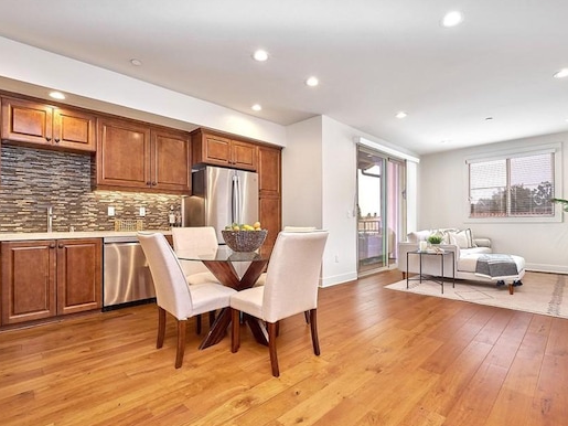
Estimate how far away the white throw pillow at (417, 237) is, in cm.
460.2
